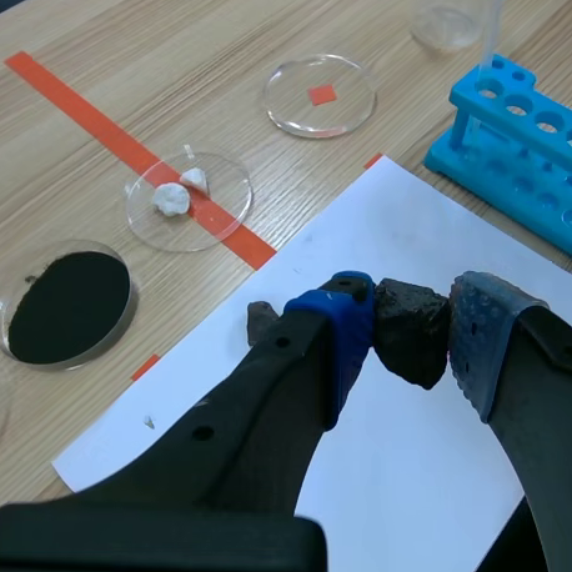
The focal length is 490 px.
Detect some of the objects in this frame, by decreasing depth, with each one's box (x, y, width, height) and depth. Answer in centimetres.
- orange tape strip: [307, 84, 30, 22]; 40.8 cm
- clear petri dish: [264, 54, 113, 85]; 40.7 cm
- clear petri dish: [125, 145, 127, 107]; 36.7 cm
- white chunk: [180, 167, 29, 27]; 35.2 cm
- white chunk: [152, 182, 38, 35]; 34.2 cm
- orange tape strip: [5, 52, 271, 218]; 33.9 cm
- black powder: [7, 252, 123, 113]; 31.1 cm

